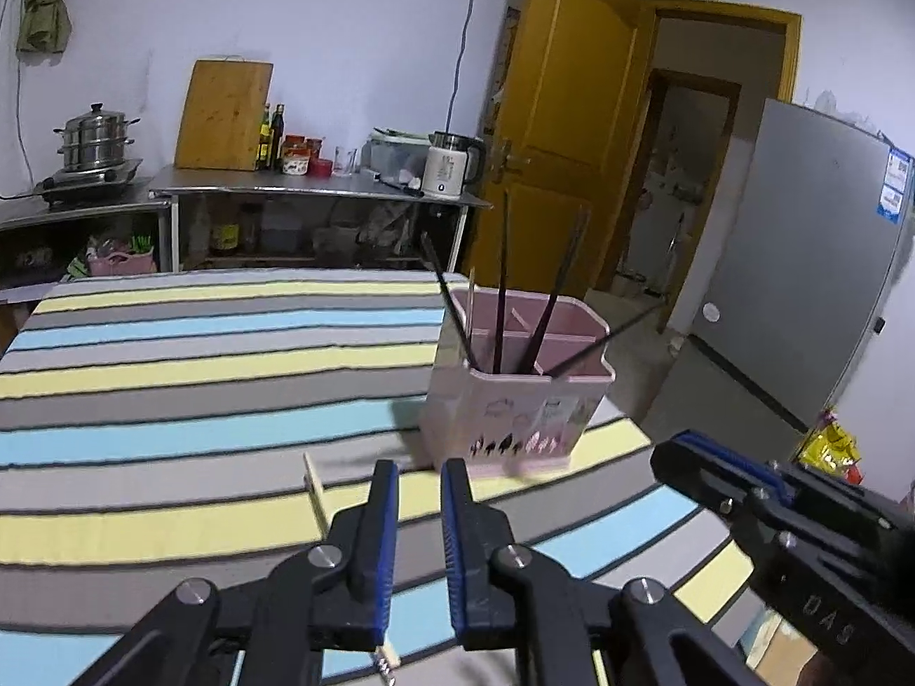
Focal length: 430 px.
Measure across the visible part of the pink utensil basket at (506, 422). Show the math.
Actual span ≈ 17.2 cm
Opposite edges: (504, 472), (535, 293)
Span in the image = √((535 - 504)² + (472 - 293)²) = 182 px
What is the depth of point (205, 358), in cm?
44.5
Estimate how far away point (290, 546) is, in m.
0.280
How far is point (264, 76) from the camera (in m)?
1.271
